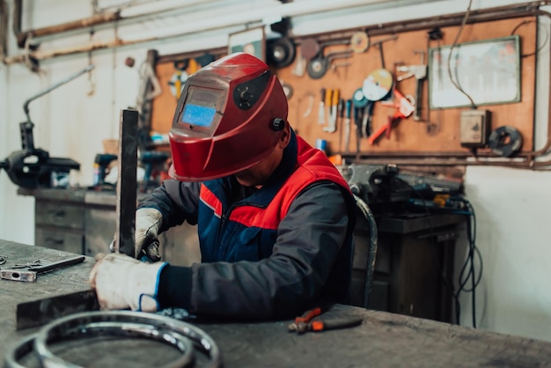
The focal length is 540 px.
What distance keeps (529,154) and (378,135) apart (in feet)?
2.41

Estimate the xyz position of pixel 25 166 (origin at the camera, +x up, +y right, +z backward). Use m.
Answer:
(0.11, -1.54, -3.30)

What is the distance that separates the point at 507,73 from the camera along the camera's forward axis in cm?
248

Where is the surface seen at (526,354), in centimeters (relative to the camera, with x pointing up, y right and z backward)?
(-29, 43, -93)

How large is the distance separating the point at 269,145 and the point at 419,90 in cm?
163

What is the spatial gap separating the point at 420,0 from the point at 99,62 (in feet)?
8.65

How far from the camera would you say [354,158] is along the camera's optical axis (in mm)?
2908

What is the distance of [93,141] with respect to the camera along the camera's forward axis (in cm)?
431

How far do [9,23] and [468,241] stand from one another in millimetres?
4511

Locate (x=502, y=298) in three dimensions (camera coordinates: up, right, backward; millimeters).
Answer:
(-548, 1082, -2559)

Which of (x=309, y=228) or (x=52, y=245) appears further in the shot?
(x=52, y=245)

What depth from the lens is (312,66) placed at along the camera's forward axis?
3.05m

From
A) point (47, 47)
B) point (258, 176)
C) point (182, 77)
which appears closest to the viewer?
point (258, 176)

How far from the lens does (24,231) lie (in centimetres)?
483

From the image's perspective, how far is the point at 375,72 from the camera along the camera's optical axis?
2.81 metres

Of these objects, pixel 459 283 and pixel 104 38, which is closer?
pixel 459 283

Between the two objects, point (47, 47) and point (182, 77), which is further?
point (47, 47)

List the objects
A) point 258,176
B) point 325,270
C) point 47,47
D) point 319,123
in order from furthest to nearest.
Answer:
point 47,47 > point 319,123 > point 258,176 > point 325,270

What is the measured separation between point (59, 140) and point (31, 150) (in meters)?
1.29

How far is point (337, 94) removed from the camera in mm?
2945

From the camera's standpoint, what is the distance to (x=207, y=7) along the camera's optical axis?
3615 mm

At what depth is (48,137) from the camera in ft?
15.3

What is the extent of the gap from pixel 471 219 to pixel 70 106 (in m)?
3.36
